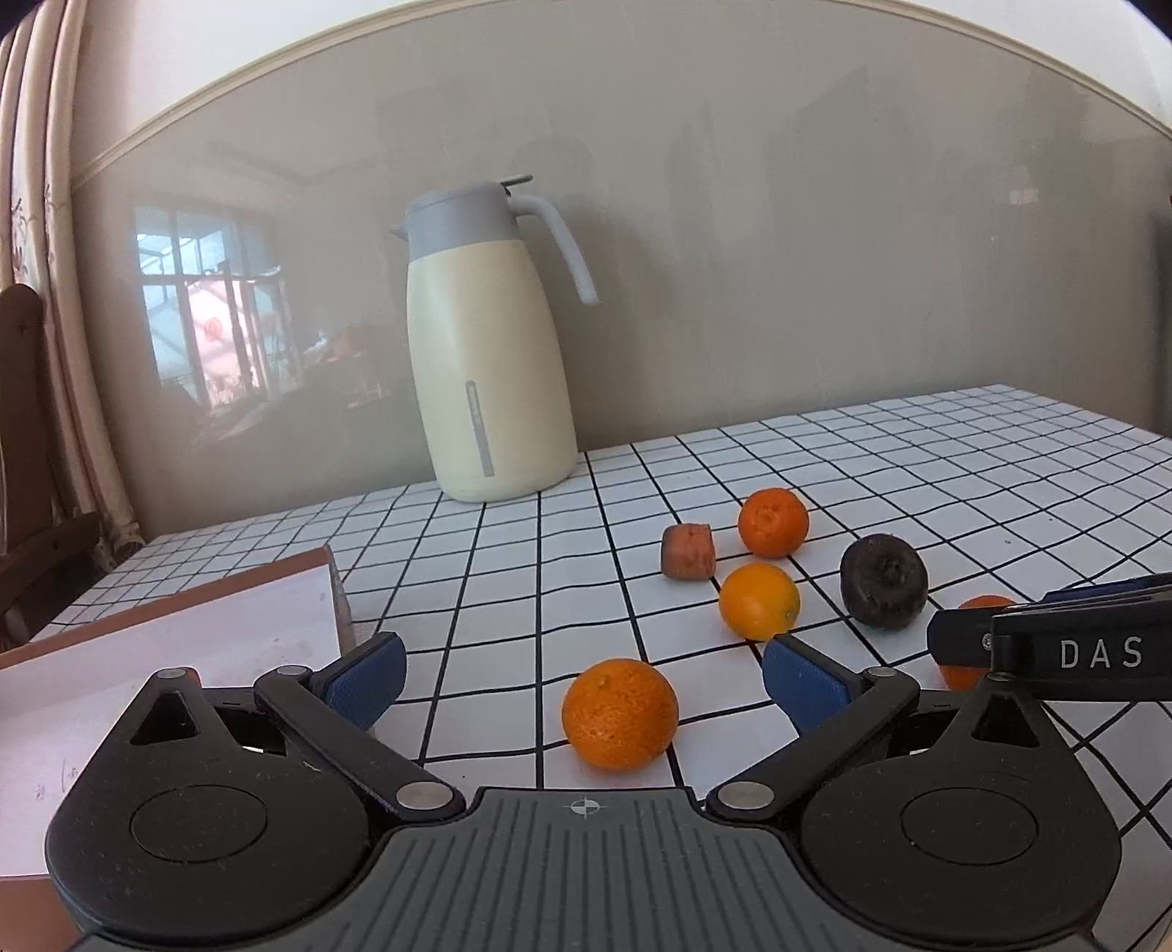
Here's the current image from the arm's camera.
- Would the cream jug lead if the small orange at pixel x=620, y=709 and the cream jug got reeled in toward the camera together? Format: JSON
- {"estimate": "no"}
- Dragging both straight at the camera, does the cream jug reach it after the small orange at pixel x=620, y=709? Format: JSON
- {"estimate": "yes"}
